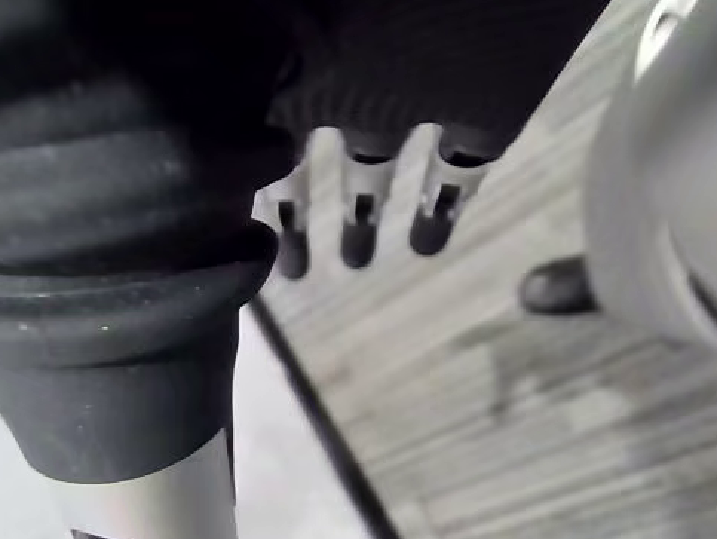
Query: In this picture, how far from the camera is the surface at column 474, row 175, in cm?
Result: 16.7 centimetres, roughly.
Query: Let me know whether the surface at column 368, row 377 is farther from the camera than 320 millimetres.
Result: Yes.
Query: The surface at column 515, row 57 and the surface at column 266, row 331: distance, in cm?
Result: Close to 65.9 centimetres.
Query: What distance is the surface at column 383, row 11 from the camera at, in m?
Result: About 0.066 metres.
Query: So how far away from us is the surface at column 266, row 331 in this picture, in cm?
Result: Its depth is about 70.8 centimetres.
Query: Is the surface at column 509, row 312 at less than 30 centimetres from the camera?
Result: No.
